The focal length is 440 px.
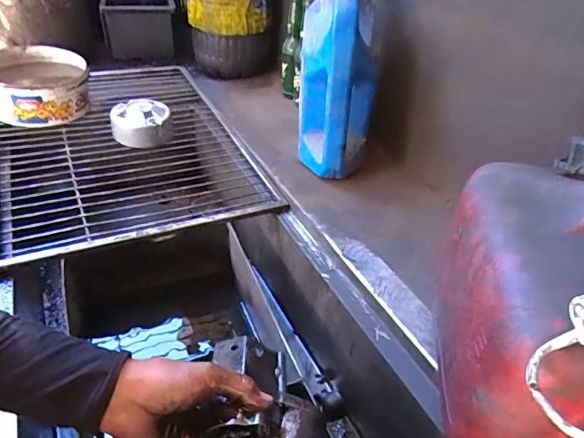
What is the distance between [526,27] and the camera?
1.910 feet

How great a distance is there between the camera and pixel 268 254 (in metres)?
0.84

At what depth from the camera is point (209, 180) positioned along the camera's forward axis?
816 millimetres

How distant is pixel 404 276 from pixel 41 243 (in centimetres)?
50.7

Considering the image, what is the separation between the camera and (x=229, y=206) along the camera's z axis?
745 mm

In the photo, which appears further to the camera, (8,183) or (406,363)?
(8,183)

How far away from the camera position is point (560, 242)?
12.98 inches

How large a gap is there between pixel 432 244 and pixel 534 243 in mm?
263

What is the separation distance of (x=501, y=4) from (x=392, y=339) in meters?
0.47

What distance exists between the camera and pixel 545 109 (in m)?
0.60

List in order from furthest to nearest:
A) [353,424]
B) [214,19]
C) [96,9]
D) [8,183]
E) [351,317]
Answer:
[96,9] → [214,19] → [8,183] → [353,424] → [351,317]

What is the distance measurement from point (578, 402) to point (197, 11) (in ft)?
3.52

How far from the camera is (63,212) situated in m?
0.68

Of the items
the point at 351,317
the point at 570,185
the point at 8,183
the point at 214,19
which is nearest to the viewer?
the point at 570,185

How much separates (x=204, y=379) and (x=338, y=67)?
0.47 m

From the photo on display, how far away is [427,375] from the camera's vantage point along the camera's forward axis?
48.7 cm

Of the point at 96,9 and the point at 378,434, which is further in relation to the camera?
the point at 96,9

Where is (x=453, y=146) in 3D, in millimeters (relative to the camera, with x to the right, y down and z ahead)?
(254, -114, 702)

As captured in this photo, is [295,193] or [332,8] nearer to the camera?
[332,8]

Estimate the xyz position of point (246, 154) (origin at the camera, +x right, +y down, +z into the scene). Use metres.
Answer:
(-0.089, -0.124, 0.859)

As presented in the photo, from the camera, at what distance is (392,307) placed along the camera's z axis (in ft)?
1.79

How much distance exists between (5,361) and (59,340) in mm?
38

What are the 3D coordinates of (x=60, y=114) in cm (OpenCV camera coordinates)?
(-45.5, -20.5, 87.1)
